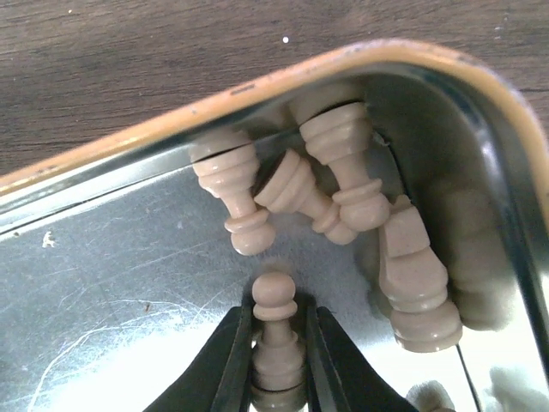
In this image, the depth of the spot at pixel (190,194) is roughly 3.7 inches.
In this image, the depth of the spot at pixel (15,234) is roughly 3.8 inches.
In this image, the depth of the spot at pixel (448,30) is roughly 3.7 inches.
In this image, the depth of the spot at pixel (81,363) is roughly 4.0 inches.
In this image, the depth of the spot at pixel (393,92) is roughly 2.3 inches.
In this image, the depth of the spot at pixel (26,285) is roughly 3.9 inches.
